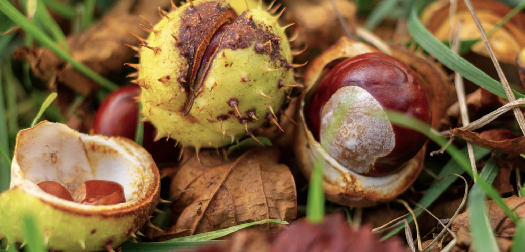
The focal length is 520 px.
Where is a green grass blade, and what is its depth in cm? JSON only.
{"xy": [454, 155], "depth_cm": 12.9}
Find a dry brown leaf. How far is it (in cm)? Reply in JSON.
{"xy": [231, 192], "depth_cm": 16.3}
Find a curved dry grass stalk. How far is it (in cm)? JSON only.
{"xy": [463, 100], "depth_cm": 17.6}
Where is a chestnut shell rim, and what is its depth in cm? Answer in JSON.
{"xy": [91, 209], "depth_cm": 13.6}
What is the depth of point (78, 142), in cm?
16.7
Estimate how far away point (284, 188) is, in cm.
16.4
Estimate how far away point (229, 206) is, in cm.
16.0
